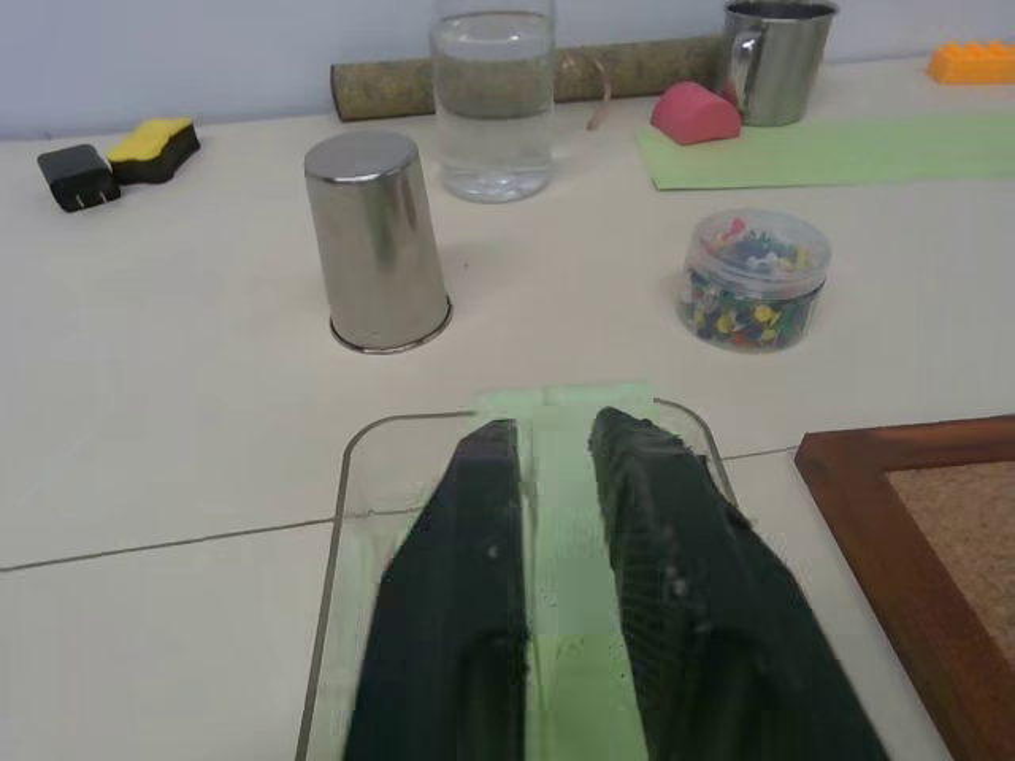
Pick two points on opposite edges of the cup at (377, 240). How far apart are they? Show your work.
Physical size ≈ 5.3 cm
Opposite edges: (318, 251), (434, 231)
Size in pixels = √((434 - 318)² + (251 - 231)²) = 118 px
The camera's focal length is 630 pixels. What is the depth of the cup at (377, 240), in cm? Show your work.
Distance from the camera = focal length × physical size / size in pixels = 630 × 5.3 / 118 = 28.3 cm
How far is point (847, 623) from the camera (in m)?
0.19
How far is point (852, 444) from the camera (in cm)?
22.8
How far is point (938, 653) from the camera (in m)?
0.17
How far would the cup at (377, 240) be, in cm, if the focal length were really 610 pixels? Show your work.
Distance from the camera = focal length × physical size / size in pixels = 610 × 5.3 / 118 = 27.4 cm
